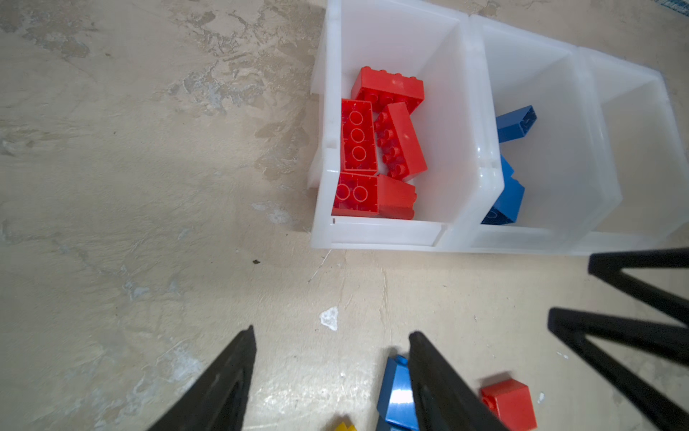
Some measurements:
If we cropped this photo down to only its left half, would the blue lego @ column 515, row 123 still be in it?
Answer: no
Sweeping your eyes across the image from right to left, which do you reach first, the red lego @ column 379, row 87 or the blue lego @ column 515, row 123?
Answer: the blue lego
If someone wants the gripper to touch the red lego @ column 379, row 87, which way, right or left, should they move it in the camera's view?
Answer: right
